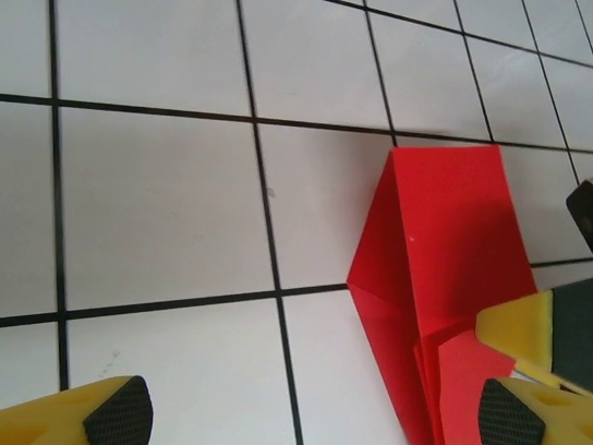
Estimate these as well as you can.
> What's the depth of the paper at (442, 239) in this frame?
23.1 cm
> Give me the direct distance from the point at (464, 215) to the paper at (442, 239).
2.3 cm
> Tell me: the point at (464, 215) or the point at (455, 62), which is nearer the camera?
the point at (464, 215)
> Tell me the distance from the viewpoint to the point at (324, 240).
24.6 cm
> Which is farther away in this picture, the point at (356, 122) or the point at (488, 317)?
the point at (356, 122)
> The point at (392, 394) is it farther from camera than the point at (138, 333)? Yes or no?
yes
> Please give distance of the point at (356, 122) from the point at (324, 240).
8.7 cm
